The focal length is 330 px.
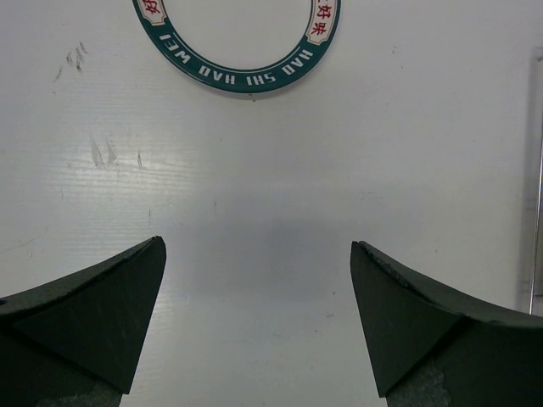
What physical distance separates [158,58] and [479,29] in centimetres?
36.9

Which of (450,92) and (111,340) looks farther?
(450,92)

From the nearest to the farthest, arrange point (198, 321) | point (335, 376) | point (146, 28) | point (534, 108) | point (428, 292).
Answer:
point (428, 292) < point (146, 28) < point (198, 321) < point (335, 376) < point (534, 108)

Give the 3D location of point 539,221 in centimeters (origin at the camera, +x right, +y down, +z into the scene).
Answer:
(34.5, 2.1, 42.2)

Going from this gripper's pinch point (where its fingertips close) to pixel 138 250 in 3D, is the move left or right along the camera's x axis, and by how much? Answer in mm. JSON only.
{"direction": "left", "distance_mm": 43}

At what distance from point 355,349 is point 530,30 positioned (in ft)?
1.45

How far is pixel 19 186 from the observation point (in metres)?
0.30

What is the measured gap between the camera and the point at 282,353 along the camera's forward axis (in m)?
0.36

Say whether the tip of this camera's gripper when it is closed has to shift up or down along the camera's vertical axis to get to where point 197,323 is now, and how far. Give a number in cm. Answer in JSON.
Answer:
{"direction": "down", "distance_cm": 10.2}

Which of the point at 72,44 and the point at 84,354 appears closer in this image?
the point at 84,354

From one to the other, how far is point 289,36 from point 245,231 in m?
0.20

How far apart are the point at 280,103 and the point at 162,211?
6.34 inches

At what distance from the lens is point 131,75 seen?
311 millimetres

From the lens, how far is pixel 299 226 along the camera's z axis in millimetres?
354

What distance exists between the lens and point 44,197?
30.1cm

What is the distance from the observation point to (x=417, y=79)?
14.70 inches

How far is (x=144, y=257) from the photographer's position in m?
0.13

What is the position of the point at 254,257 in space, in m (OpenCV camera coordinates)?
(-0.016, 0.054, 0.346)

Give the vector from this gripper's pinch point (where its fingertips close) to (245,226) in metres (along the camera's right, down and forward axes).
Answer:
(-0.019, 0.004, 0.192)

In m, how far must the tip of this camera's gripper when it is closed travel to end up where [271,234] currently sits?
0.20

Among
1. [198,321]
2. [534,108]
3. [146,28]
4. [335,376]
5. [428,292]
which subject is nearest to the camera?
[428,292]

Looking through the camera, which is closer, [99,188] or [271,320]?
[99,188]

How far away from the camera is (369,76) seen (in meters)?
0.36

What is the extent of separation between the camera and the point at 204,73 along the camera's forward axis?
31.1 centimetres

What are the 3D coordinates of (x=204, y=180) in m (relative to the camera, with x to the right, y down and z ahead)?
(-0.065, -0.025, 0.331)

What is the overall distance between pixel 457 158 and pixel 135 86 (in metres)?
0.36

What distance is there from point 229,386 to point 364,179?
26.5 centimetres
